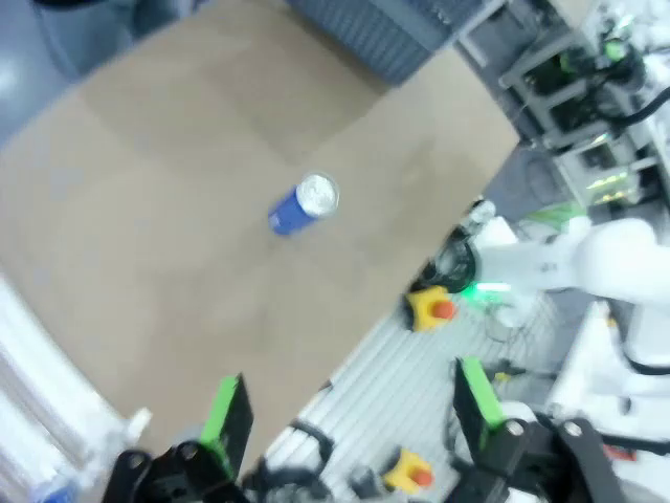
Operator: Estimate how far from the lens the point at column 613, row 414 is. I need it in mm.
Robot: Estimated at 1003 mm.
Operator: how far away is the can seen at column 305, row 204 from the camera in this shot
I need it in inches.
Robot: That's 16 in.
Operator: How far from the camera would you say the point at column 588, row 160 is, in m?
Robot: Its depth is about 2.52 m.
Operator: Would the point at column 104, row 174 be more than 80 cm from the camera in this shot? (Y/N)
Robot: N
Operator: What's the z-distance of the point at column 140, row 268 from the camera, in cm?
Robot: Somewhere near 45 cm.
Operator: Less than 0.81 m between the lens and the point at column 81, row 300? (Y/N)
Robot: Y
